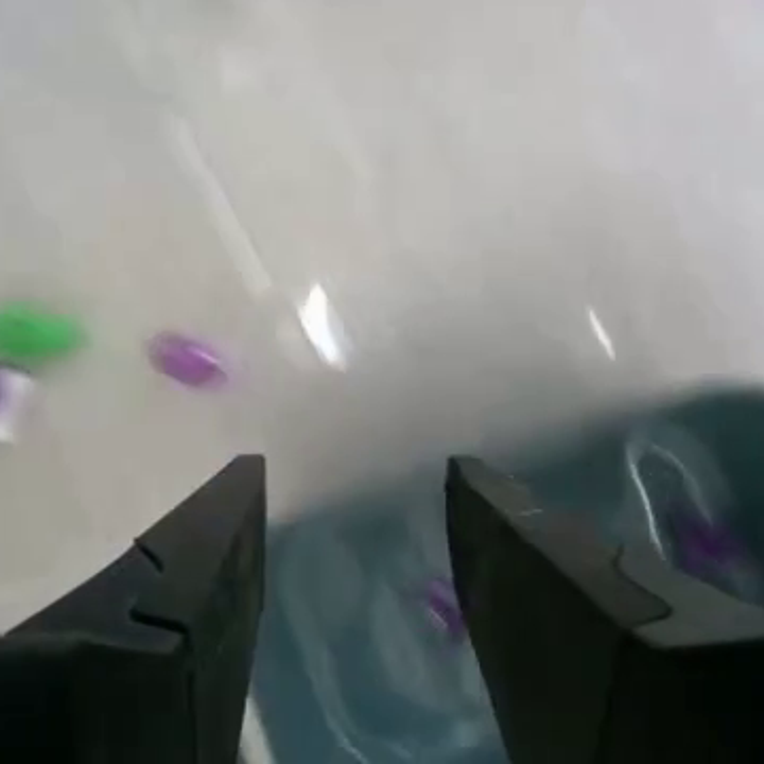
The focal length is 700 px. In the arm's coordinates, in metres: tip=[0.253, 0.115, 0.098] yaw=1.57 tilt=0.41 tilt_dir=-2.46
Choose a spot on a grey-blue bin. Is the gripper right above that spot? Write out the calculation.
Grey-blue bin: at (671, 510)
Spot straight below the gripper: (430, 423)
Gap right in the picture: about 0.067 m
Gap up in the picture: about -0.023 m
Picture right, in the arm's axes = (cos(yaw), sin(yaw)) = (cos(1.57), sin(1.57)) = (0.001, 1.000)
Picture up, in the arm's axes = (-sin(yaw), cos(yaw)) = (-1.000, 0.001)
Move = gap right * picture right + gap up * picture up = 0.067 * (0.001, 1.000) + (-0.023) * (-1.000, 0.001) = (0.023, 0.067) m
Target = tip + move = (0.253, 0.115) + (0.023, 0.067) = (0.276, 0.182) m
Length of the move = sqrt(0.023^2 + 0.067^2) = 0.071 m
Lined up (within 0.02 m)? 0.071 >= 0.02, so no
